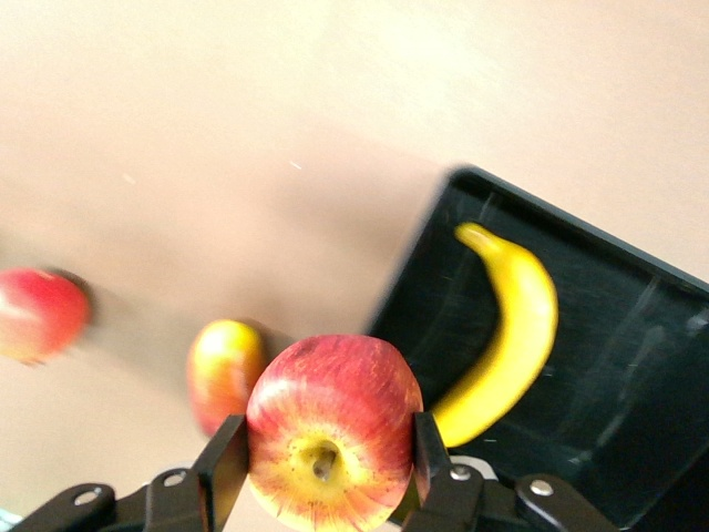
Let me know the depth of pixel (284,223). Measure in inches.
Approximately 13.8 inches.
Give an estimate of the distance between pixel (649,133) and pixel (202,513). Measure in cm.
34.3 centimetres
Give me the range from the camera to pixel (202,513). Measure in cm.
The camera is 9.3 centimetres from pixel (202,513).
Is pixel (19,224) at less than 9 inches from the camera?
no
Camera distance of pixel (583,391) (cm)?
Depth: 35.8 centimetres.
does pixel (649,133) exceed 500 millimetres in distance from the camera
no
